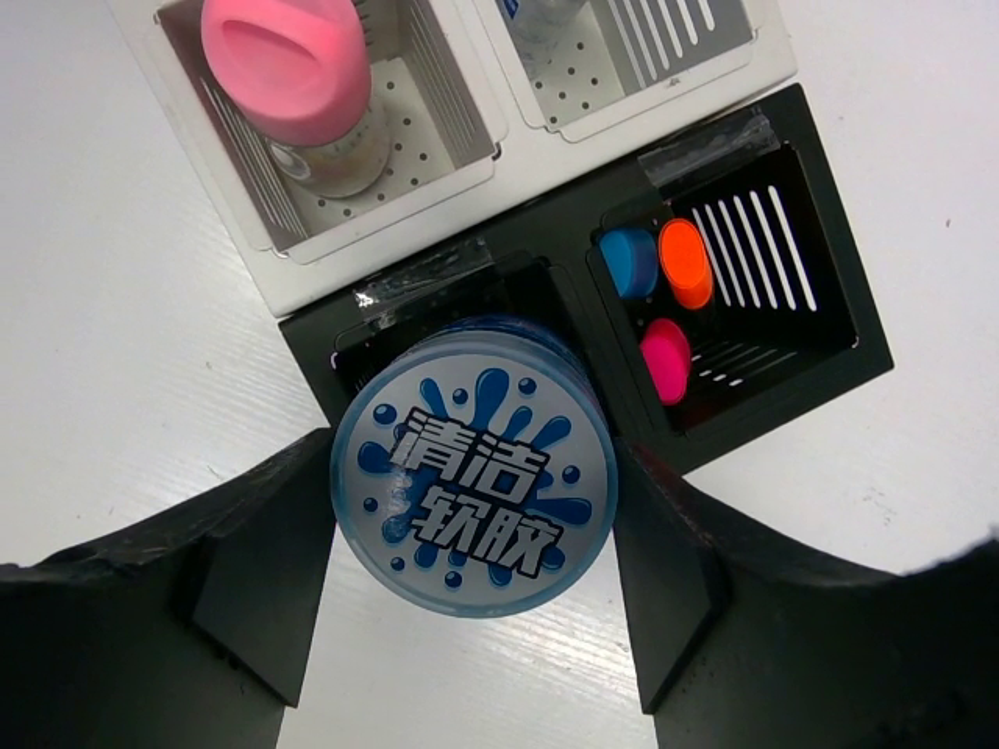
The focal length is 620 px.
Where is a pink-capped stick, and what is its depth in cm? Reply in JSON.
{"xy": [289, 70], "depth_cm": 15.7}
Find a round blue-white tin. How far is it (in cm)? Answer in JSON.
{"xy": [473, 468], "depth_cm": 13.3}
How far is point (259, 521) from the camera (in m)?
0.097
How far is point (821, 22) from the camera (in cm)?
32.9
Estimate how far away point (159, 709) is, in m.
0.072
